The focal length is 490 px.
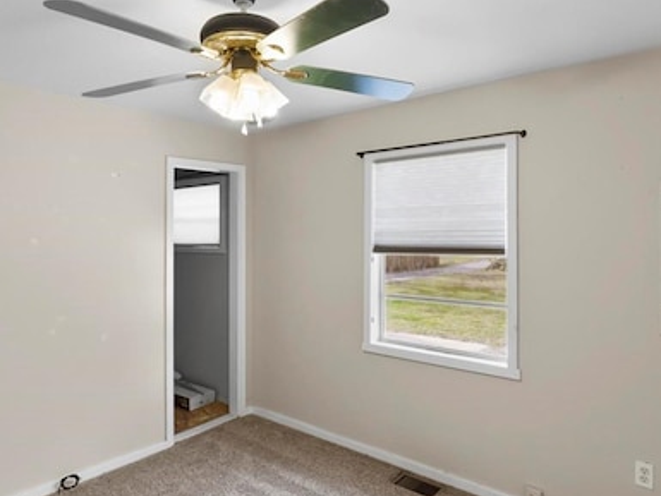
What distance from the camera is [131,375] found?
3.26 m

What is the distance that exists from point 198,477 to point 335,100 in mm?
2480

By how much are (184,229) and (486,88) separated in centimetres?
292

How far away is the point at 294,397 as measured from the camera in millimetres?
3817

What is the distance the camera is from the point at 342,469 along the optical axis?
3154 mm

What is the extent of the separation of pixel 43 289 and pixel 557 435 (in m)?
2.92

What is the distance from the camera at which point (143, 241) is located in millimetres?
3292

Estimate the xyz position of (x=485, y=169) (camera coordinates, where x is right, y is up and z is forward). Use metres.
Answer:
(0.89, 0.46, 2.88)

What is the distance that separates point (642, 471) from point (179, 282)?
12.2ft

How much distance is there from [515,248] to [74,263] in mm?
2568

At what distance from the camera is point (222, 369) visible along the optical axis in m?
4.24

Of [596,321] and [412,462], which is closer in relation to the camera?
[596,321]

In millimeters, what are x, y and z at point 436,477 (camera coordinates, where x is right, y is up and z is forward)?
(638, -1387, 3031)

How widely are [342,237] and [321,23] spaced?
2.29 meters

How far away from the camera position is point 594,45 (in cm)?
223

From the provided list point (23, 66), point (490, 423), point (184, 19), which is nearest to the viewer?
point (184, 19)

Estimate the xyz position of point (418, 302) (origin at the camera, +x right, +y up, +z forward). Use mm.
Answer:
(568, -357, 3262)

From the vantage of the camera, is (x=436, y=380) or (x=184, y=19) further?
(x=436, y=380)

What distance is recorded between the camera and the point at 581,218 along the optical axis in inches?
99.2

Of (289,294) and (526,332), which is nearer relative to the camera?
(526,332)

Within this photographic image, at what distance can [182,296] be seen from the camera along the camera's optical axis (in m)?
4.55

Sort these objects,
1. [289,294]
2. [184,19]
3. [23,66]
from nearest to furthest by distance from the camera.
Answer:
1. [184,19]
2. [23,66]
3. [289,294]

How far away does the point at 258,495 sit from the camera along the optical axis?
283 centimetres
